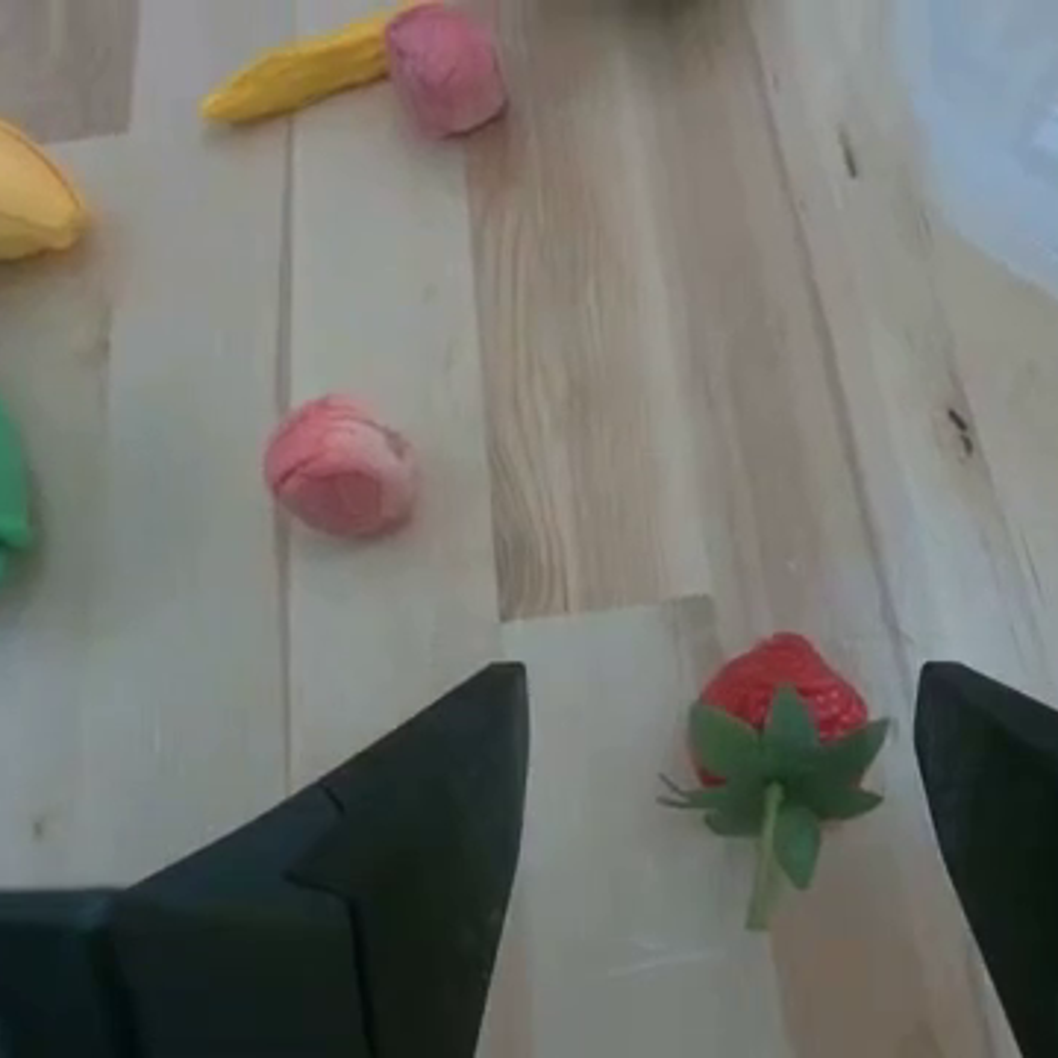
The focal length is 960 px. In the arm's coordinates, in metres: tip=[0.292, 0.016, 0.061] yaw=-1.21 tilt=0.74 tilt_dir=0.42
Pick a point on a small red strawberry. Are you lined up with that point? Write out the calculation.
Small red strawberry: pixel (786, 721)
Spot straight below the gripper: (717, 764)
Gap right in the image ≈ 0.011 m
Gap up in the image ≈ 0.007 m
Image right, in the arm's axes = (cos(yaw), sin(yaw)) = (cos(-1.21), sin(-1.21)) = (0.353, -0.936)
Image up, in the arm's axes = (-sin(yaw), cos(yaw)) = (0.936, 0.353)
Move = gap right · image right + gap up · image up = 0.011 · (0.353, -0.936) + 0.007 · (0.936, 0.353) = (0.010, -0.008) m
New position = tip + move = (0.292, 0.016) + (0.010, -0.008) = (0.302, 0.008) m
Distance to move = √(0.010² + (-0.008)²) = 0.013 m
Lined up (within 0.02 m)? 0.013 < 0.02, so yes
